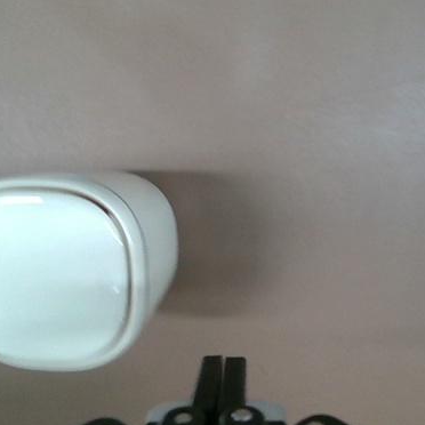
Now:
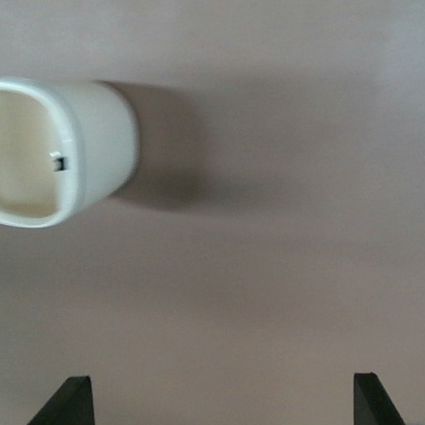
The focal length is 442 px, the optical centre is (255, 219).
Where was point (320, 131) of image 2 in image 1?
[392, 206]
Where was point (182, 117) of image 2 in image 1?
[229, 204]
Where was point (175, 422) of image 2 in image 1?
out of view
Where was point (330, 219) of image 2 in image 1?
[410, 303]
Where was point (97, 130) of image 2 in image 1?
[151, 230]
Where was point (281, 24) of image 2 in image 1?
[340, 94]
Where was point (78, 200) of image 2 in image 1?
[137, 322]
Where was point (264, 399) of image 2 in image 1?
out of view
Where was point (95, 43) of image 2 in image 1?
[119, 129]
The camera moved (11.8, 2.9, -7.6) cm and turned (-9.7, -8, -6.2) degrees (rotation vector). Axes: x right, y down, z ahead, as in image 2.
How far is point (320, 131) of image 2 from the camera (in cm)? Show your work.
Match in image 1: (392, 206)
Lens distortion: small
Corrected for the turn = (392, 206) rotated by (9.7, 8, 6.2) degrees = (471, 147)
Shift in x = 471 - 320 = 151 px
Pixels from centre = 471 - 255 = 216 px
Depth = (focal length × move right - pixels from centre × move ahead) / shift = (442 × 11.8 - 216 × (-7.6)) / 151 = (5215.6 - (-1641.6)) / 151 = 6857.2 / 151 = 45.4 cm
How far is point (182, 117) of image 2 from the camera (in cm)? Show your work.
Match in image 1: (229, 204)
Lens distortion: small
Corrected for the turn = (229, 204) rotated by (9.7, 8, 6.2) degrees = (297, 128)
Shift in x = 297 - 182 = 115 px
Pixels from centre = 297 - 255 = 42 px
Depth = (focal length × move right - pixels from centre × move ahead) / shift = (442 × 11.8 - 42 × (-7.6)) / 115 = (5215.6 - (-319.2)) / 115 = 5534.8 / 115 = 48.1 cm
